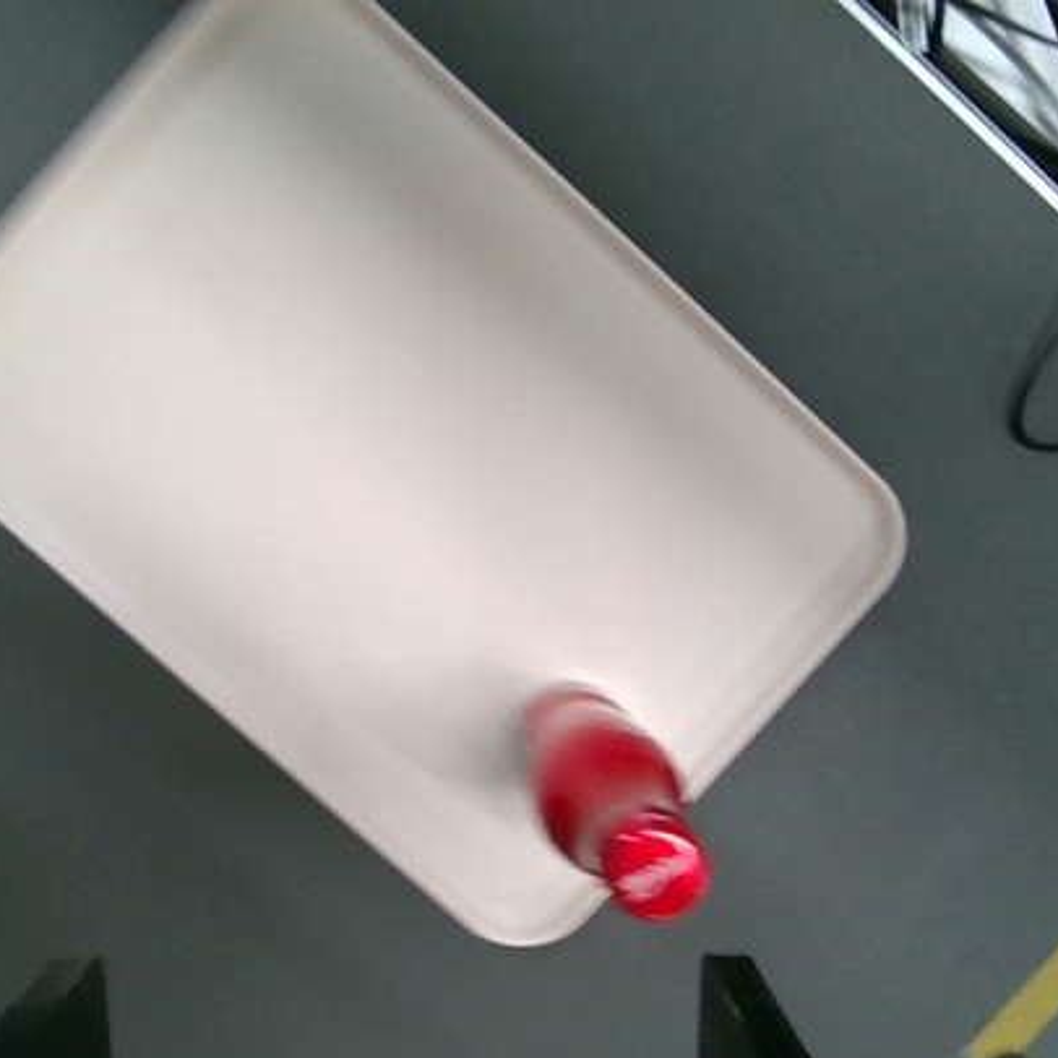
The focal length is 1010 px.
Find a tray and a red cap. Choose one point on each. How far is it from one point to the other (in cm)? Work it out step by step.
Tray: pixel (340, 472), depth ≈ 42.8 cm
Red cap: pixel (652, 871), depth ≈ 30.0 cm
Gap in the image plane ≈ 17.6 cm
Depth gap = 42.8 − 30.0 = 12.8 cm
Straight-line distance = √(gap in the image plane² + depth gap²) = √(17.6² + 12.8²) = 21.8 cm
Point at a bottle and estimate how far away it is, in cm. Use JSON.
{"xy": [600, 785], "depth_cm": 33.2}
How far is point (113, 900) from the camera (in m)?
0.441
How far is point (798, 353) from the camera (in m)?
0.438
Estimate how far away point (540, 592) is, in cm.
43.8
